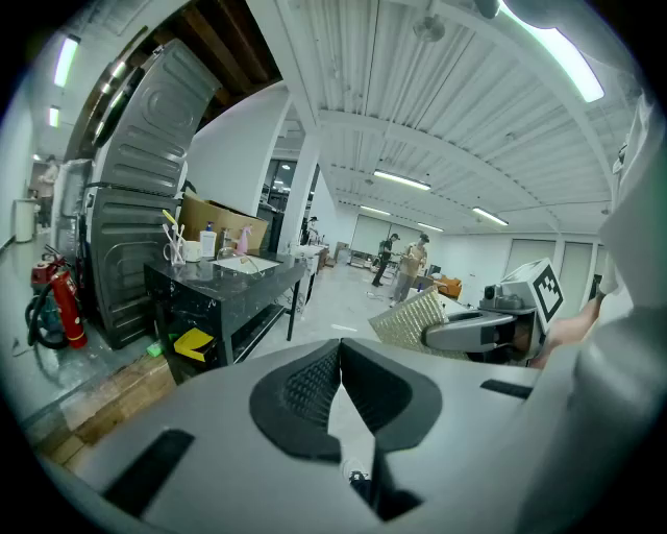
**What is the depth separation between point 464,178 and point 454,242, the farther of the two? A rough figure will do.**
~2.7 metres

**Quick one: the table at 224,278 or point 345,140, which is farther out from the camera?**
point 345,140

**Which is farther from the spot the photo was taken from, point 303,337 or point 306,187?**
point 306,187

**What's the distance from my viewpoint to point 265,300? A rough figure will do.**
~0.7 metres

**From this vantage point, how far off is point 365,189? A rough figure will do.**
~4.7 metres

